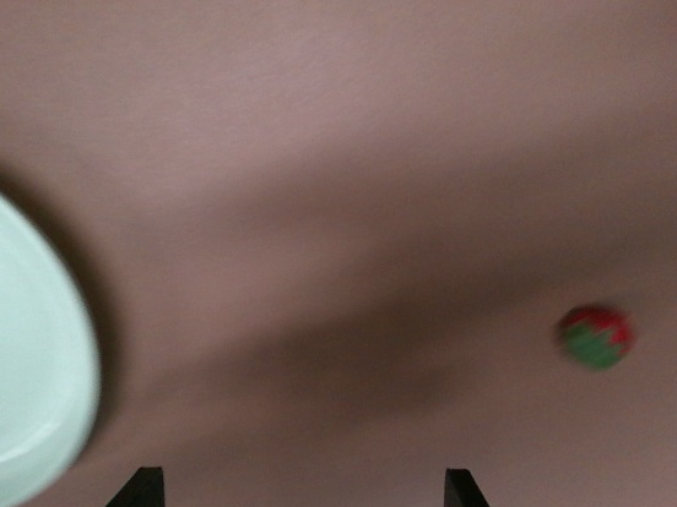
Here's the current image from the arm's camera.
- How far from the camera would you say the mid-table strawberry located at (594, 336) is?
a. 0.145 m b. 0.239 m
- b.
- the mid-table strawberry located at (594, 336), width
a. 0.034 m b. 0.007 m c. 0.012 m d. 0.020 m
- a.
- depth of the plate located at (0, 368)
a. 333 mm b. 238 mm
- b.
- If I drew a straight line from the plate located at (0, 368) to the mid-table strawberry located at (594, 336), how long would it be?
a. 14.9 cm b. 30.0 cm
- b.
